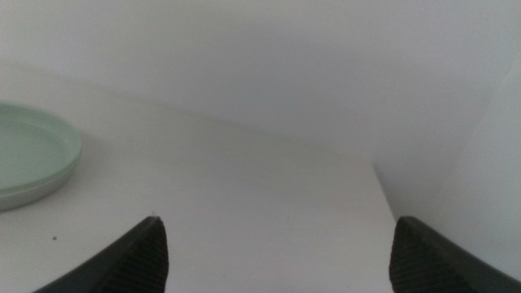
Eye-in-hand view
- how far forward along the gripper's axis is the green bowl at [28, 150] relative to the finger tips
Options: 8 centimetres | 28 centimetres | 12 centimetres | 19 centimetres
- 28 centimetres
- On which side, left or right, of the fingers is the green bowl at [28, 150]?
Options: right | left
- left
